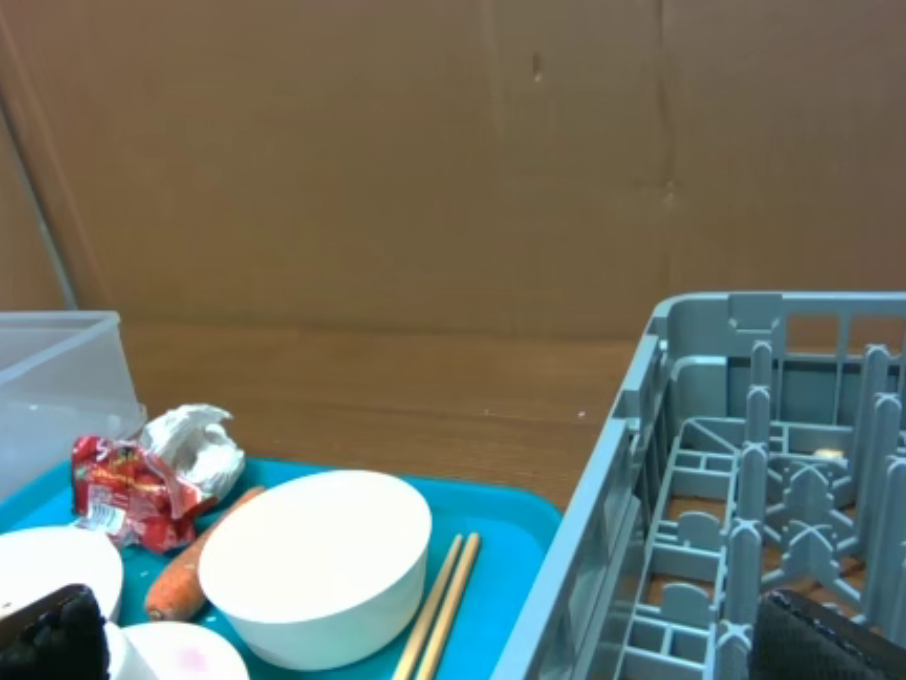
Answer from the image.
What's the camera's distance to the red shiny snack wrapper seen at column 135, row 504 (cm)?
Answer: 45.6 cm
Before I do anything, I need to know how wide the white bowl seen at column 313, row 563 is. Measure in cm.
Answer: 11.2 cm
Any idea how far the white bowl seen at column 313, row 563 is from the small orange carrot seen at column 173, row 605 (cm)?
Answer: 8.1 cm
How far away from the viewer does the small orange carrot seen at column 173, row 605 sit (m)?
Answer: 0.357 m
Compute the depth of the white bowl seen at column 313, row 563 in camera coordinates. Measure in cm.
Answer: 34.6 cm
